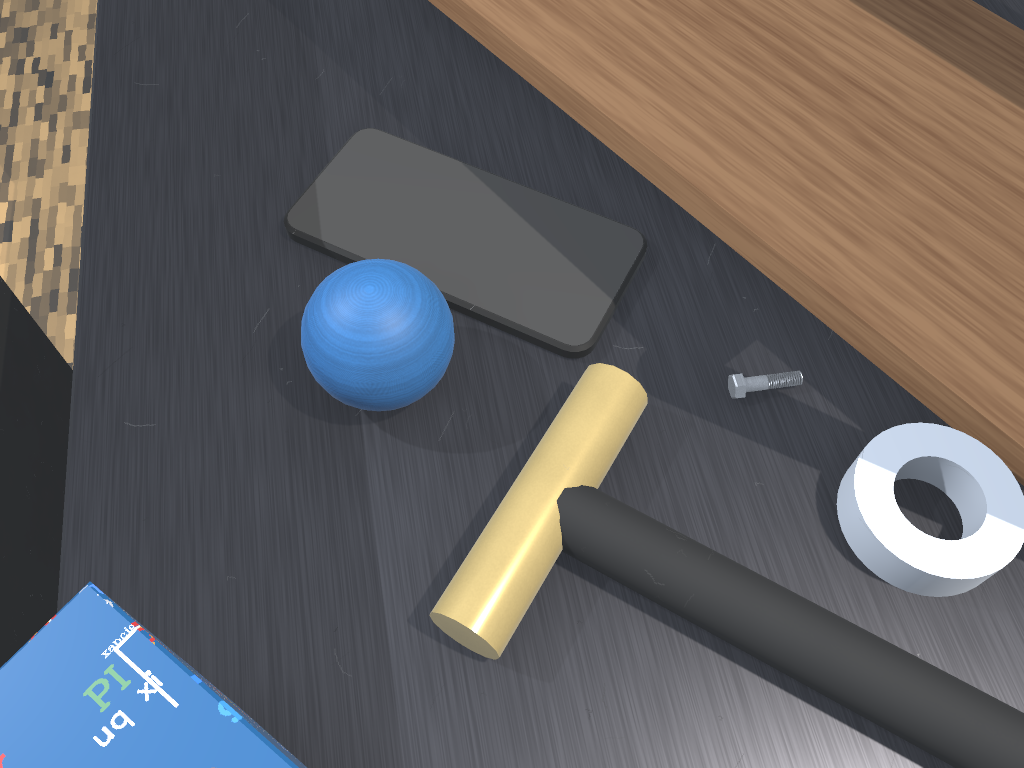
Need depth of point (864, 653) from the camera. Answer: 0.281 metres
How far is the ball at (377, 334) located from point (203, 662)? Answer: 0.124 metres
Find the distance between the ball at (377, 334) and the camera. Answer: 0.308 metres
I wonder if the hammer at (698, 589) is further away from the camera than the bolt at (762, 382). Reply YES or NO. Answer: NO
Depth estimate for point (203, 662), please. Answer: 0.302 metres
